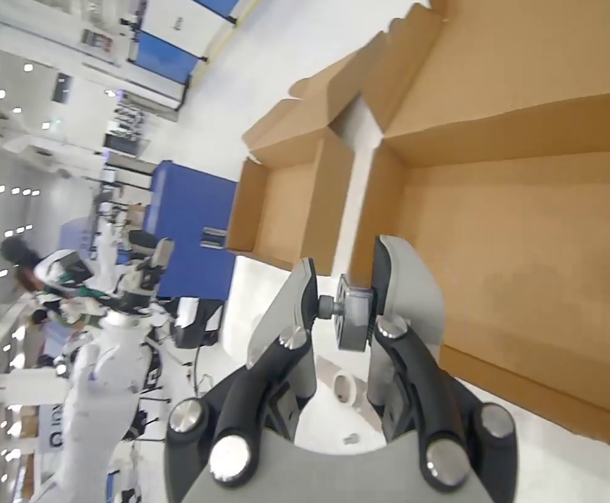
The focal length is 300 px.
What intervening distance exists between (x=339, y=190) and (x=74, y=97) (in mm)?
6788

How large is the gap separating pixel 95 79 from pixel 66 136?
117.1 centimetres

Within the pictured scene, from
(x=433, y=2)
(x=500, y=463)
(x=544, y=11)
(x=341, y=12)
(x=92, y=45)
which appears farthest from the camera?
(x=92, y=45)

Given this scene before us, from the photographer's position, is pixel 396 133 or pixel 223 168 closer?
pixel 396 133

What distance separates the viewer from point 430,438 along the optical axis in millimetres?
59

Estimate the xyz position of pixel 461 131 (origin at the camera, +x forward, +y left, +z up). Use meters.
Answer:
(0.264, -0.149, 0.113)

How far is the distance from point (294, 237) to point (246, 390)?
508mm

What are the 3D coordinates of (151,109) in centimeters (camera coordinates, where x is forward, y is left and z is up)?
(559.9, 280.4, 262.6)

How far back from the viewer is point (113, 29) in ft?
15.449

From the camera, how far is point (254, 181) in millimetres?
722

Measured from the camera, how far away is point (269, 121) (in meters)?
0.731

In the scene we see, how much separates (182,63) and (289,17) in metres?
3.348

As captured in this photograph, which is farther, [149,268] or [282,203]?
[282,203]

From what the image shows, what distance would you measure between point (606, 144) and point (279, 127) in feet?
1.776

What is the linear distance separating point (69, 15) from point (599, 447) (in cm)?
707.0

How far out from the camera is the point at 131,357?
0.544 metres

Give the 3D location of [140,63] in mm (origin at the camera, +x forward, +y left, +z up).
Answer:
(5242, 2856, 3295)

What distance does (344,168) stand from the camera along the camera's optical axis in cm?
46.9

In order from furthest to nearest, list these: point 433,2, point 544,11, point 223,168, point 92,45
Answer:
point 92,45 > point 223,168 > point 433,2 > point 544,11

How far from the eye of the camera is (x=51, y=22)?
451.2 centimetres

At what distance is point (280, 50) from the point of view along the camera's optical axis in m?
2.679

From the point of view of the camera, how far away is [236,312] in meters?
0.728
